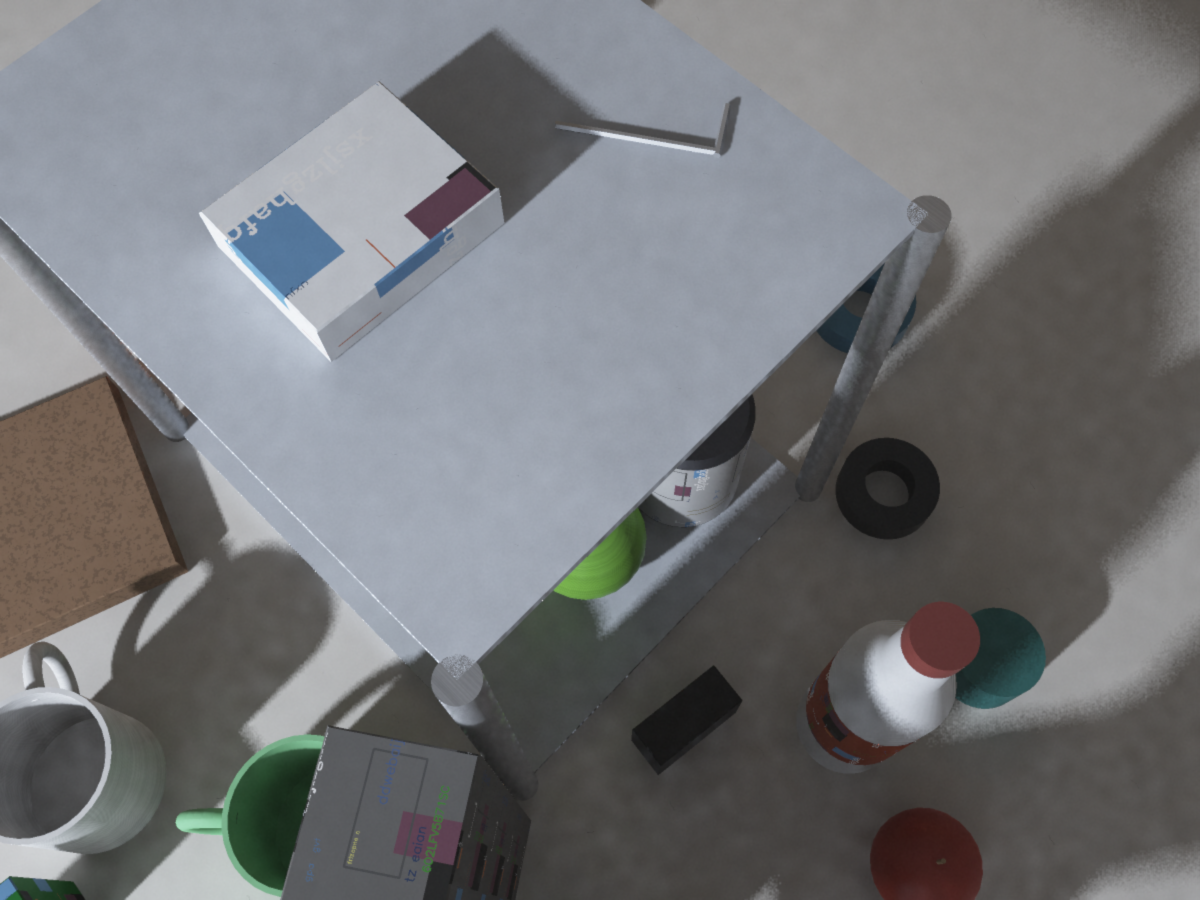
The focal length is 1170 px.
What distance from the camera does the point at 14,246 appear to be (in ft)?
1.856

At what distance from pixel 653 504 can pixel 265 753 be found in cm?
26.9

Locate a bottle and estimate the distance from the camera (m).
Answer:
[886, 688], 0.550 m

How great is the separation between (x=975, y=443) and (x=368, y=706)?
43.0 centimetres

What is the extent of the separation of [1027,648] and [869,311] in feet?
0.866

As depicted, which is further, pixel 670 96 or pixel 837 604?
pixel 837 604

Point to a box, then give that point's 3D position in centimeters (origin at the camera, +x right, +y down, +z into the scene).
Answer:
(685, 719), at (4.9, 15.5, 67.2)

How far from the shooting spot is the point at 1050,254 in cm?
83.7

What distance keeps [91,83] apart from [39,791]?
428 mm

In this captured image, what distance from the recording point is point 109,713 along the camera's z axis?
657 millimetres

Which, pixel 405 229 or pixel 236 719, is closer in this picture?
pixel 405 229

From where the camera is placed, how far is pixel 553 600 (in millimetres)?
739

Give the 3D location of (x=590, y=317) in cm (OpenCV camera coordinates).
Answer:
(-0.4, -5.2, 45.7)

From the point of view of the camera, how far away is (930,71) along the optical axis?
2.950 ft

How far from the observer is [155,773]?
27.15 inches

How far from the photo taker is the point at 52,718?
0.689 meters

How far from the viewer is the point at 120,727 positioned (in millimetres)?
657

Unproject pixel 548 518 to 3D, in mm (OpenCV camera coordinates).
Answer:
(-19, 25, 426)

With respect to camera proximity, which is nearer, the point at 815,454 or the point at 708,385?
the point at 708,385
